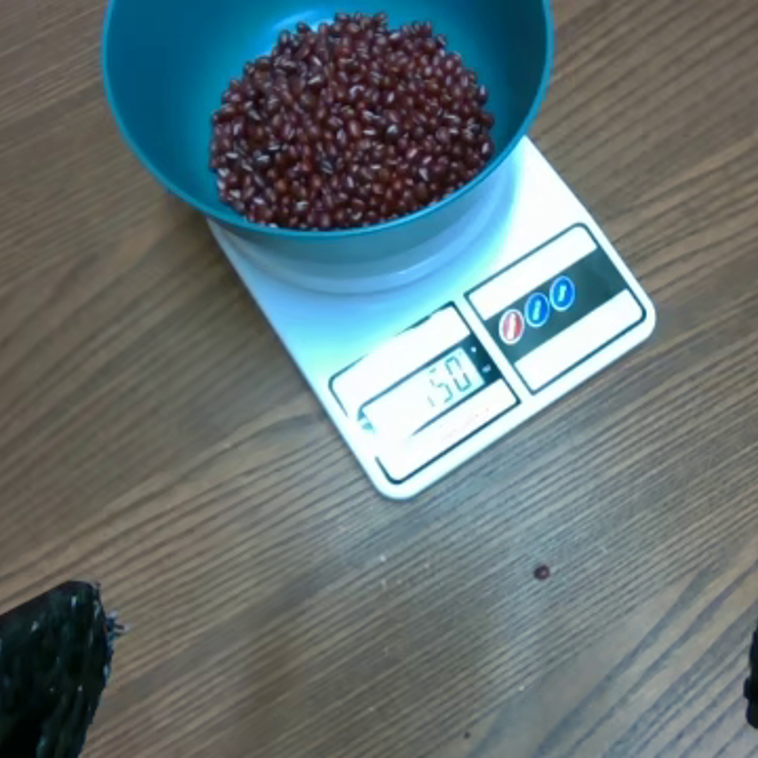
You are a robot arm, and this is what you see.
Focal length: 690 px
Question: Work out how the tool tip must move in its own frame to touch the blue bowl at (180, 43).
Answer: In the gripper frame, the offset from the fingertips to the blue bowl at (180, 43) is 10.9 cm left, 7.4 cm up and 24.6 cm forward.

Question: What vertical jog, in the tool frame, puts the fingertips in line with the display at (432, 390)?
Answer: The TCP, moving up or down in the gripper's frame to center on the display at (432, 390), needs to go 6.6 cm down.

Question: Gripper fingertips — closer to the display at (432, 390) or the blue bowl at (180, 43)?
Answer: Go with the display.

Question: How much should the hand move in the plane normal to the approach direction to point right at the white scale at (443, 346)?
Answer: Move the gripper 0.1 cm right and 4.9 cm down.

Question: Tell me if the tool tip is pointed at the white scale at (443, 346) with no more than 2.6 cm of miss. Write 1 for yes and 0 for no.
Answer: 0

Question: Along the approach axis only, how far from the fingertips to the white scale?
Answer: Looks like 21.2 cm.

